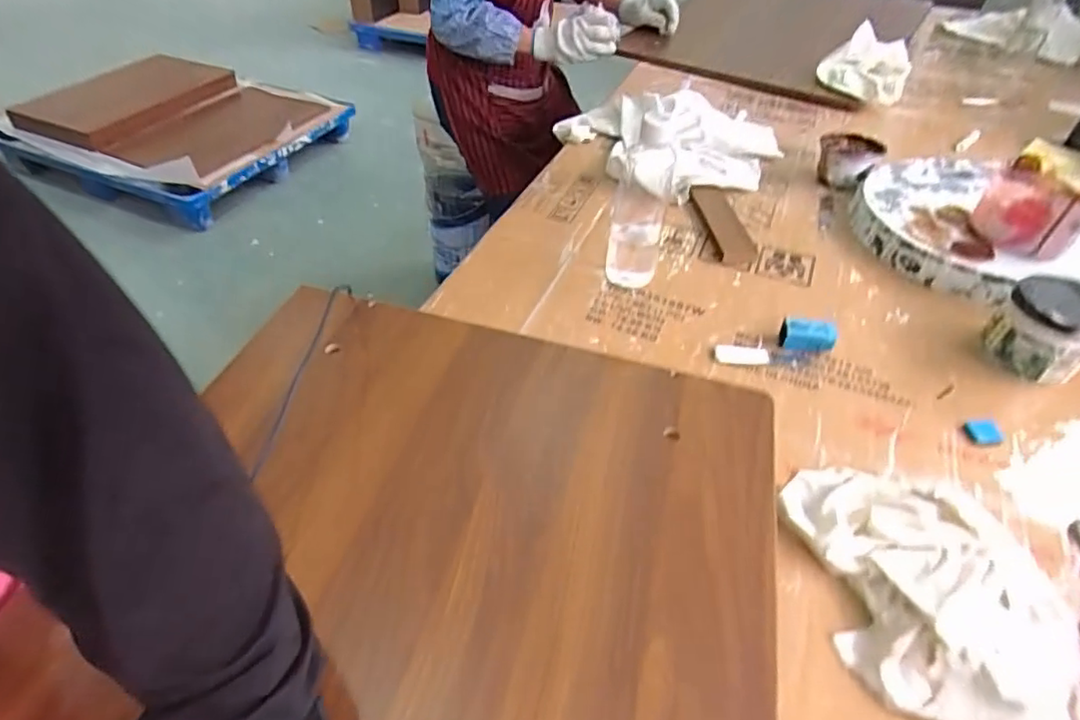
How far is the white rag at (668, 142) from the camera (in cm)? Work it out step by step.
Endpoints: (553, 128), (782, 155)
True size ≈ 34.5 cm
Apparent size = √((782 - 553)² + (155 - 128)²) = 231 px
Focal length ≈ 600 px
Depth = focal length × true size / apparent size = 600 × 34.5 / 231 = 89.6 cm
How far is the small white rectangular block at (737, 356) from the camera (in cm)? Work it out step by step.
Endpoints: (712, 353), (770, 358)
True size ≈ 6.0 cm
Apparent size = √((770 - 712)² + (358 - 353)²) = 58 px
Depth = focal length × true size / apparent size = 600 × 6.0 / 58 = 62.1 cm
